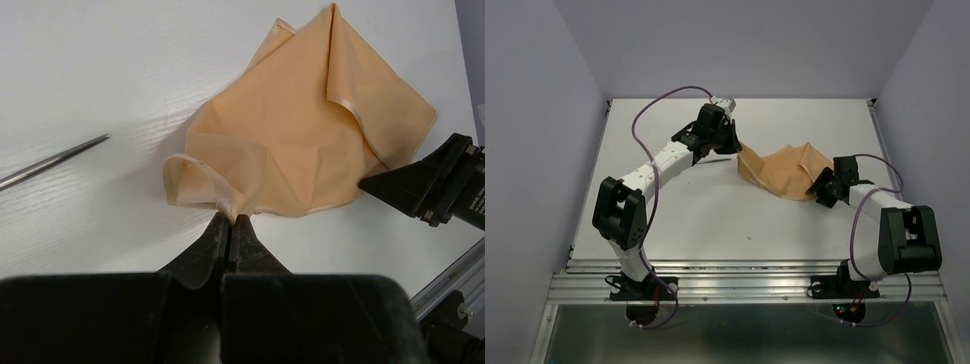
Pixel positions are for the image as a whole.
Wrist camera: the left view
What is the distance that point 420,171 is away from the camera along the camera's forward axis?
340 mm

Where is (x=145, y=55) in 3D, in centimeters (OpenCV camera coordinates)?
(-9.5, -12.5, 28.2)

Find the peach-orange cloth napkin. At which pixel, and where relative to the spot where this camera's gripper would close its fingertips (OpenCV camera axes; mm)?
(303,136), offset (78, -76, 212)

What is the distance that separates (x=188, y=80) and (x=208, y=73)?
2.4 cm

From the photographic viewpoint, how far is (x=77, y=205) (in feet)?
0.86

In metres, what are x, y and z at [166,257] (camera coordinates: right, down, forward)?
(-0.079, 0.072, 0.300)

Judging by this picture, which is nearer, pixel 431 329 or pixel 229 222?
pixel 229 222

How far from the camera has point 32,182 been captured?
248 millimetres

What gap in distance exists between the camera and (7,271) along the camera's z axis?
242 mm

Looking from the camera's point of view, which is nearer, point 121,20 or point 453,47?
point 121,20

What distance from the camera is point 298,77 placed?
357 mm

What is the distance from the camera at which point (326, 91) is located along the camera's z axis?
37.6 cm

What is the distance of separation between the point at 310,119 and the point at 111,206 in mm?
248

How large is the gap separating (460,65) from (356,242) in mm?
370

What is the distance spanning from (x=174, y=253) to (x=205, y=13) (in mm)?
249

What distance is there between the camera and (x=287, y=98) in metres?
0.35

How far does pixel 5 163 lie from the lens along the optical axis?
0.24 meters
